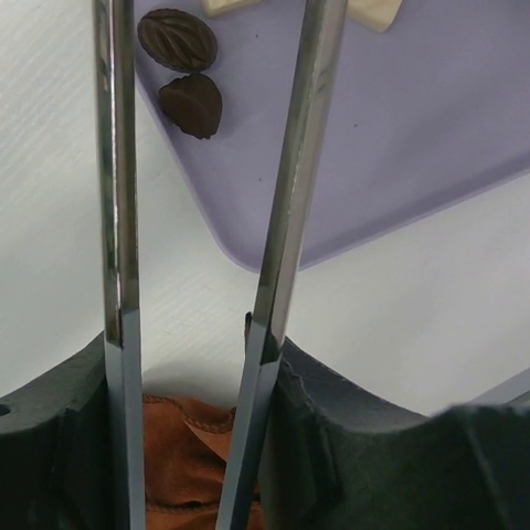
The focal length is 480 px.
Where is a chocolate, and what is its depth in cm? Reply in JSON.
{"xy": [190, 96], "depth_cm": 20.2}
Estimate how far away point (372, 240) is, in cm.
25.6
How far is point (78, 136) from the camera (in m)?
0.235
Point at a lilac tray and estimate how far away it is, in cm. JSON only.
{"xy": [479, 91], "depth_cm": 22.3}
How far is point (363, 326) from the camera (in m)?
0.278
